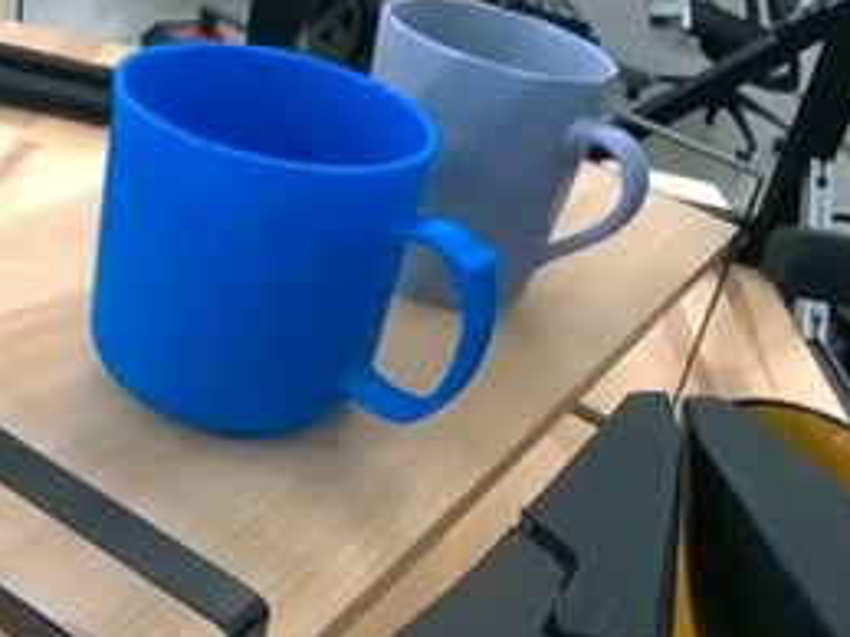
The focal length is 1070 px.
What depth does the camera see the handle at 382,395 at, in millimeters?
308 millimeters
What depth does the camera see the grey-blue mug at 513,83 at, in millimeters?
365 millimeters
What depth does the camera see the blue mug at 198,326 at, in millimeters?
283 millimeters
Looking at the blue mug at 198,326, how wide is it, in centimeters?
10.7 centimeters
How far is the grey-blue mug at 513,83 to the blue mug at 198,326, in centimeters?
13.8 centimeters
